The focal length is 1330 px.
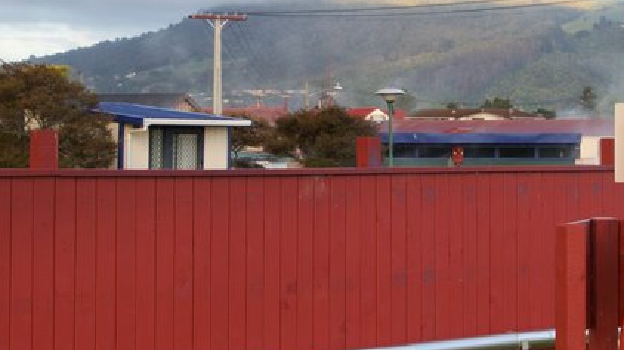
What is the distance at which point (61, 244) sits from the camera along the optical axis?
26.0 ft

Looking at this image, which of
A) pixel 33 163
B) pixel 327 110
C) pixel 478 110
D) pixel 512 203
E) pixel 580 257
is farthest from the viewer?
pixel 478 110

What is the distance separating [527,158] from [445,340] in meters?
39.7

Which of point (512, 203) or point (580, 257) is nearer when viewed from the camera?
point (580, 257)

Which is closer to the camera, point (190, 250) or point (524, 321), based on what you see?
point (190, 250)

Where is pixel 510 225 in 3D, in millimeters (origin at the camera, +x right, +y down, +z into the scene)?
(1507, 384, 9990)

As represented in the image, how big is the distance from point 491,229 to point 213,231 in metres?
2.38

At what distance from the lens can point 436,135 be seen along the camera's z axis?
49.2m

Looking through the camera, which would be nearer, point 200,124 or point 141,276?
point 141,276

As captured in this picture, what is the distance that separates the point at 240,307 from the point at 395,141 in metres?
40.2

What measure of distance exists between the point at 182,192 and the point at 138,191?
310 millimetres

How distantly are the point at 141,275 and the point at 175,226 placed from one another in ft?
1.22

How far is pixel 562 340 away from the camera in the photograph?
6230 millimetres

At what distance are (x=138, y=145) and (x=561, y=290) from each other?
2221 centimetres

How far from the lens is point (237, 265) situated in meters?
8.61

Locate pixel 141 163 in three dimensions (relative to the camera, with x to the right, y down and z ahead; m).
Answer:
(-3.51, -0.25, 27.97)

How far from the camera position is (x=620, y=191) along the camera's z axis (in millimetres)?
10729

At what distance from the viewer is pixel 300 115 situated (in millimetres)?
42226

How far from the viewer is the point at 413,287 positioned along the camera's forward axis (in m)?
9.43

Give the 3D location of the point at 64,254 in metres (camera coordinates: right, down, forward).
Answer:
(-1.43, 0.46, 7.94)

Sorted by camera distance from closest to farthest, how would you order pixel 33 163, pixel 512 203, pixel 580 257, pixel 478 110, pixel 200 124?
pixel 580 257 → pixel 33 163 → pixel 512 203 → pixel 200 124 → pixel 478 110

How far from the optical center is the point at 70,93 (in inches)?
1286

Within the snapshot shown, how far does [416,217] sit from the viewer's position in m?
9.46
